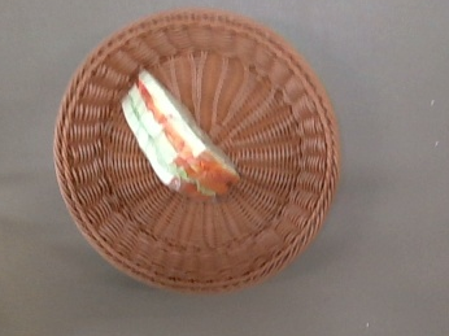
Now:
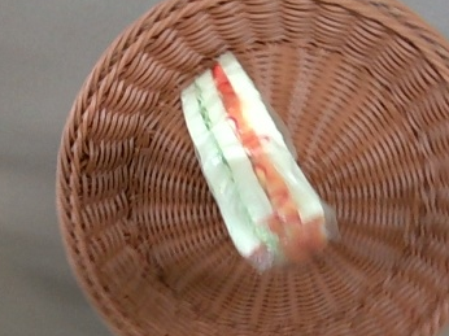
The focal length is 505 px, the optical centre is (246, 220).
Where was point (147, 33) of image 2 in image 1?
[88, 71]
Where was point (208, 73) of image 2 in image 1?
[135, 86]
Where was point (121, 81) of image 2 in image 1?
[80, 104]
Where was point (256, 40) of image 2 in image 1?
[160, 57]
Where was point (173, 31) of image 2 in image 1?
[104, 66]
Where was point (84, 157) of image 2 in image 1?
[70, 158]
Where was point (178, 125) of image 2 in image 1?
[126, 124]
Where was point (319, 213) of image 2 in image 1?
[204, 149]
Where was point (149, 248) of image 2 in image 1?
[129, 210]
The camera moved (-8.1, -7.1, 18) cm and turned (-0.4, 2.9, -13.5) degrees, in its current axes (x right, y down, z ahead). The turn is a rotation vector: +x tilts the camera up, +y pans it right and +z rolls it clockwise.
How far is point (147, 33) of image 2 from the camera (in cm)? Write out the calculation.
Same point in image 1: (88, 71)
Lens distortion: small
Corrected for the turn = (88, 71) rotated by (0.4, -2.9, 13.5) degrees = (100, 28)
Disparity in x = 100 - 147 = -47 px
Pixels from centre = 100 - 246 = -146 px
Depth = (focal length × move right - pixels from centre × move ahead) / disparity = (505 × (-8.1) - (-146) × 18) / (-47) = (-4090.5 - (-2628)) / (-47) = -1462.5 / (-47) = 31.1 cm
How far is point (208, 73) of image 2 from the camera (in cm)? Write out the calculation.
Same point in image 1: (135, 86)
Lens distortion: small
Corrected for the turn = (135, 86) rotated by (0.4, -2.9, 13.5) degrees = (143, 55)
Disparity in x = 143 - 208 = -65 px
Pixels from centre = 143 - 246 = -103 px
Depth = (focal length × move right - pixels from centre × move ahead) / disparity = (505 × (-8.1) - (-103) × 18) / (-65) = (-4090.5 - (-1854)) / (-65) = -2236.5 / (-65) = 34.4 cm
